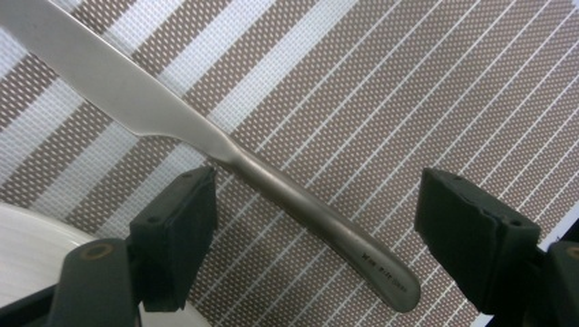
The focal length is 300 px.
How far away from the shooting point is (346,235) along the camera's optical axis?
5.02 inches

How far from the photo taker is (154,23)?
0.11 metres

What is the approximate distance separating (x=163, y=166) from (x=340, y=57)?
0.09 meters

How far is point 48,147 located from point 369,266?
0.14 m

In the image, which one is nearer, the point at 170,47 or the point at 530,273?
the point at 530,273

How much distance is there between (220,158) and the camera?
11.9 centimetres

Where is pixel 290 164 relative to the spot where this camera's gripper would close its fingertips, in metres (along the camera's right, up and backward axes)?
(-0.008, 0.006, -0.016)

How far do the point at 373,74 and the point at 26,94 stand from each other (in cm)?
13.6

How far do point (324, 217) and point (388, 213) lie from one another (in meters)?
0.04

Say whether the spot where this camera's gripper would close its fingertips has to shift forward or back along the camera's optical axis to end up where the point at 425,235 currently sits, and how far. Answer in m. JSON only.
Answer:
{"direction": "back", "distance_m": 0.019}

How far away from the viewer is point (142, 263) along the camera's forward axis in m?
0.06

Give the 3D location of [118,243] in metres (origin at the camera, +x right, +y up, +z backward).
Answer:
(-0.036, -0.017, -0.063)

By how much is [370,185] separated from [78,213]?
0.400 feet

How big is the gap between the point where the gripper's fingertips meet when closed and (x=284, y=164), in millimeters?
19

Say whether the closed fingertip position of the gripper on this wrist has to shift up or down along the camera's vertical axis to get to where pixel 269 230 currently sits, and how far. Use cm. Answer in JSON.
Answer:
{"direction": "down", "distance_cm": 2.3}

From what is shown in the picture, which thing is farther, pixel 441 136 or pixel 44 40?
pixel 441 136

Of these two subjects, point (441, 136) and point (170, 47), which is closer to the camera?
point (170, 47)

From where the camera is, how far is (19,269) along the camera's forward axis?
9.1 centimetres

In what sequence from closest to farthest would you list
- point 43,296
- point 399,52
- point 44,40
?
point 43,296
point 44,40
point 399,52

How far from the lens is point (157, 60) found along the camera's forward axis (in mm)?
114

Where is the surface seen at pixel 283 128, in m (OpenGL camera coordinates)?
(-0.002, 0.015, -0.126)

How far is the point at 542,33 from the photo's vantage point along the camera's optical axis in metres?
0.15

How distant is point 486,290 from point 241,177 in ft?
0.29

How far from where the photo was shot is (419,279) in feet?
0.47

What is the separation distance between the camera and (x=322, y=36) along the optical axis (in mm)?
125

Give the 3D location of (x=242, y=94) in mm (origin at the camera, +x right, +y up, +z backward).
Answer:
(-19, 28, -121)

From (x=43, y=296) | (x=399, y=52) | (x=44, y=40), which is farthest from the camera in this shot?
(x=399, y=52)
